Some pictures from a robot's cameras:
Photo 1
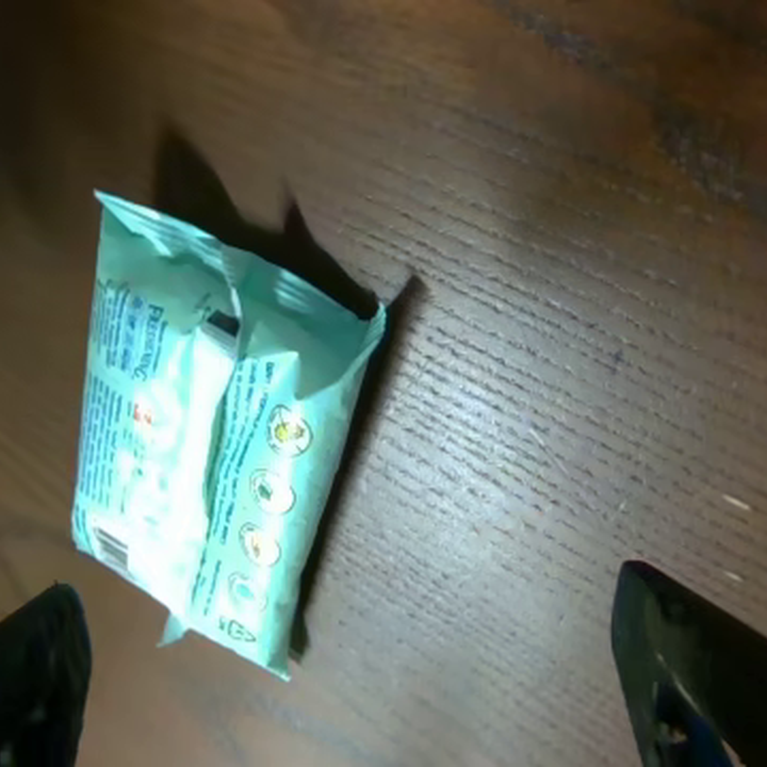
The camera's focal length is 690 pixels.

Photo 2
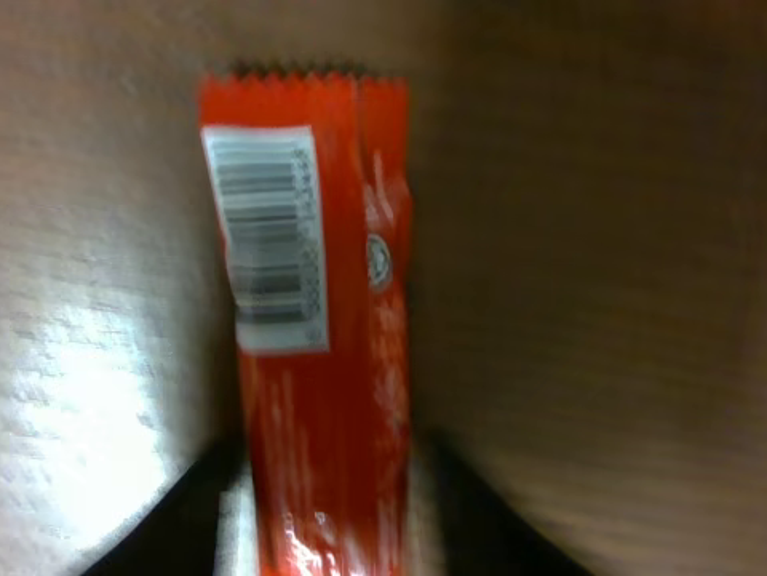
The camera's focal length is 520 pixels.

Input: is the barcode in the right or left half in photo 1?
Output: Left.
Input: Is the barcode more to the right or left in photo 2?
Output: Left.
